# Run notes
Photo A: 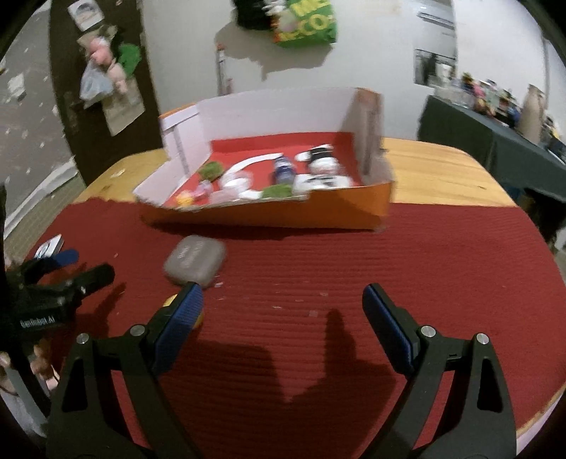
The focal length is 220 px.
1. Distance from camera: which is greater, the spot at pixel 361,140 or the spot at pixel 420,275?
The spot at pixel 361,140
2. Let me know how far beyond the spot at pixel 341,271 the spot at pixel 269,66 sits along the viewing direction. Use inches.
Around 30.7 inches
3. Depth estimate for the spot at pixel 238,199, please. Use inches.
Around 8.5 inches
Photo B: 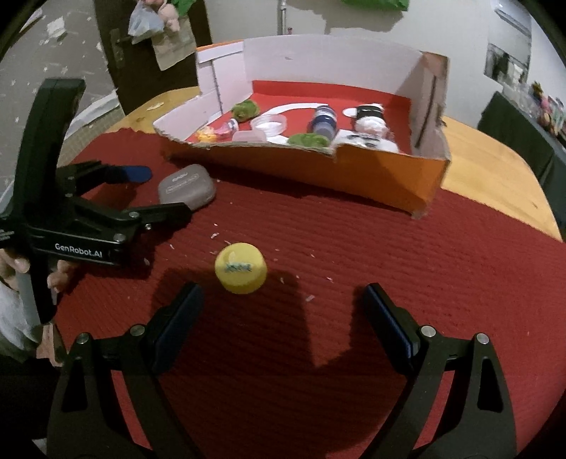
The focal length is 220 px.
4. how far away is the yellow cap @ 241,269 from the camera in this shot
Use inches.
Around 4.7 inches
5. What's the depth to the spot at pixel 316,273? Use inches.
Around 4.7 inches
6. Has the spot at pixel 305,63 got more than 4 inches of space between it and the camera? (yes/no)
Yes
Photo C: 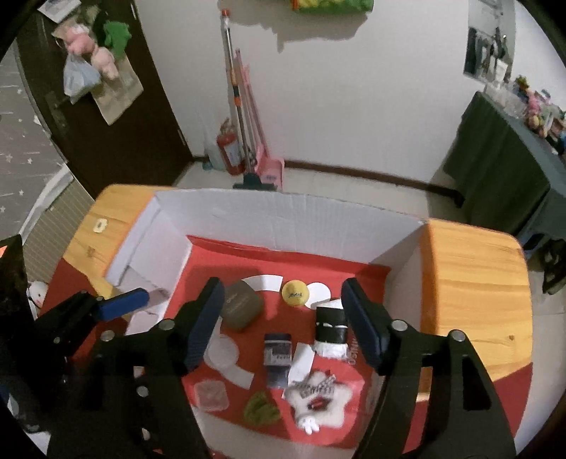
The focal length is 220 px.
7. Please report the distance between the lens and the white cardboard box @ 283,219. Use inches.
Around 7.7 inches
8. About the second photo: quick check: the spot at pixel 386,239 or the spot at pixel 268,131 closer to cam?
The spot at pixel 386,239
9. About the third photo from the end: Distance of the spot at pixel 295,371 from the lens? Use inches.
Around 4.2 inches
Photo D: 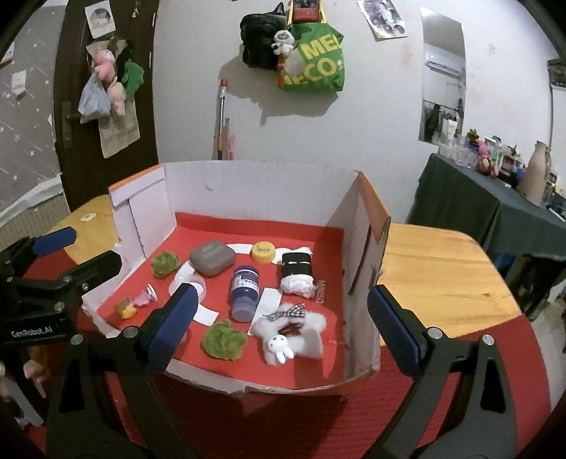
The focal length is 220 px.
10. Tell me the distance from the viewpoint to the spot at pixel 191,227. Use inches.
Around 11.8 inches
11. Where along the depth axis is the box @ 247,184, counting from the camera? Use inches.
Around 10.2 inches
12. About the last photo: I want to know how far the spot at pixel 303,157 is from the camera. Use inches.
Around 43.7 inches
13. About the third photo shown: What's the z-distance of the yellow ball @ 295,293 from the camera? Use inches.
Around 8.9 inches
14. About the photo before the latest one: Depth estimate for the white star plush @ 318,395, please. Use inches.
Around 5.9 inches
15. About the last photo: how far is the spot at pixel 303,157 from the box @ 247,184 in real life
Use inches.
Around 36.2 inches
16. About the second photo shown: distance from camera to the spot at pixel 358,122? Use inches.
Around 7.8 inches
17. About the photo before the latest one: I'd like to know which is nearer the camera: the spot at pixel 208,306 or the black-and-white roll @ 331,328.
The spot at pixel 208,306
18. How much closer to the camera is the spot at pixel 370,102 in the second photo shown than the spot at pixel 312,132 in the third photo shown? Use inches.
32.9 inches
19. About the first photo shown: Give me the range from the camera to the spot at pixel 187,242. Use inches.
Around 6.8 inches
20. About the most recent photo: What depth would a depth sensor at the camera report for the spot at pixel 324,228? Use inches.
Around 10.4 inches
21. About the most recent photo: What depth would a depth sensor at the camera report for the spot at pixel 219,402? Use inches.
Around 4.4 inches
